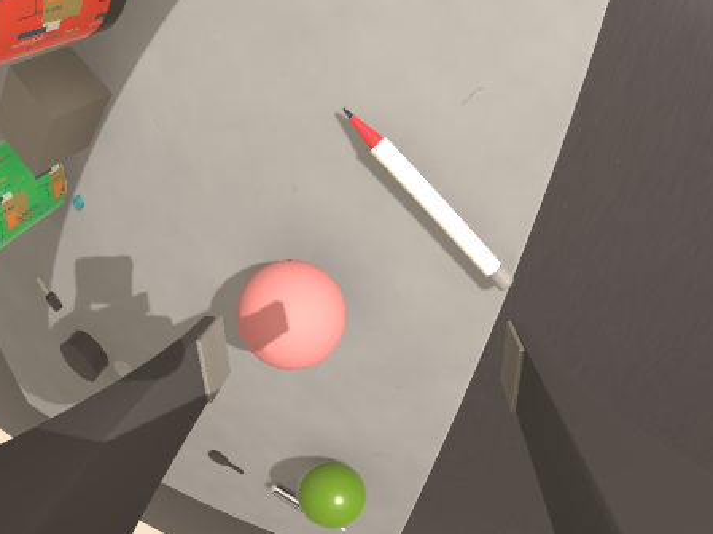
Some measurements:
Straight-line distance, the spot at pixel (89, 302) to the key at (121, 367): 81 mm.
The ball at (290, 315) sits 258 mm from the camera.
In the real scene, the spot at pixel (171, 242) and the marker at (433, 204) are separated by 202 mm, point to point.
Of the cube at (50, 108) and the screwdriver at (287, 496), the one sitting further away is the screwdriver.
